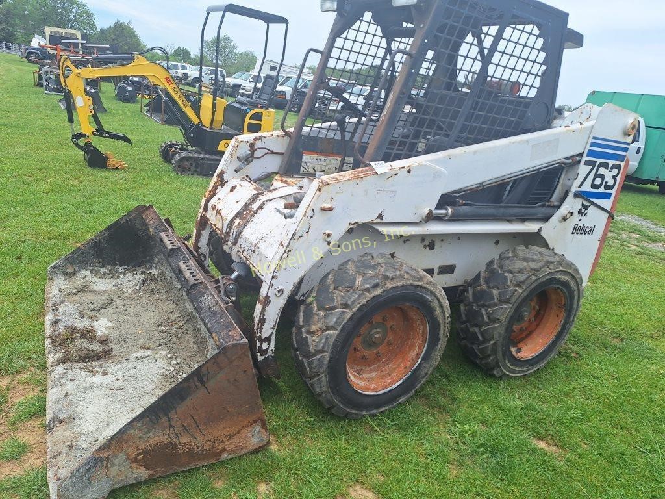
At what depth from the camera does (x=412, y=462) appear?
2615 millimetres

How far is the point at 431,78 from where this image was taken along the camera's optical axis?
315 centimetres

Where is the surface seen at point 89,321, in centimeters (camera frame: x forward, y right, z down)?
(321, -164, 49)

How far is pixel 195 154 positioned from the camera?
929 centimetres

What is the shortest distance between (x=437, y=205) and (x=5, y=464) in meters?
2.76

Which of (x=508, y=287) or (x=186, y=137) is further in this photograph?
(x=186, y=137)

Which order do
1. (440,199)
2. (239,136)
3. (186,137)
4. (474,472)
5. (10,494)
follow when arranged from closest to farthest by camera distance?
(10,494) < (474,472) < (440,199) < (239,136) < (186,137)

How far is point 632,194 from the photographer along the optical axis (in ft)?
44.8

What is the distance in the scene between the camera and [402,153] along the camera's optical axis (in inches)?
128

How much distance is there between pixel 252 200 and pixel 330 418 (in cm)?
156

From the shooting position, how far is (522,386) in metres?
3.45

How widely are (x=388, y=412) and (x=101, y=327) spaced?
1.95 m

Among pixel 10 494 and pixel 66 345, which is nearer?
pixel 10 494

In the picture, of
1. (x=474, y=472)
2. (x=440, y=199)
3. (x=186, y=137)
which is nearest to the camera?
(x=474, y=472)

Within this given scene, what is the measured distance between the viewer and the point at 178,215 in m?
6.46

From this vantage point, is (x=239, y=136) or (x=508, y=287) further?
(x=239, y=136)

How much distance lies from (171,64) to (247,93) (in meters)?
16.0

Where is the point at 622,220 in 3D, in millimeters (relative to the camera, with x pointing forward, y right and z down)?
(9789, 5944, -592)

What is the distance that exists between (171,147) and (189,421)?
8576mm

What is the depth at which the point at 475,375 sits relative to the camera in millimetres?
3469

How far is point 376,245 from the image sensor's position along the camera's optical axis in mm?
3023

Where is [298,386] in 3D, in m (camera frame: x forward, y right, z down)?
(3.09, -0.22, 0.88)

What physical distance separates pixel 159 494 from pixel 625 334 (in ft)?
13.9
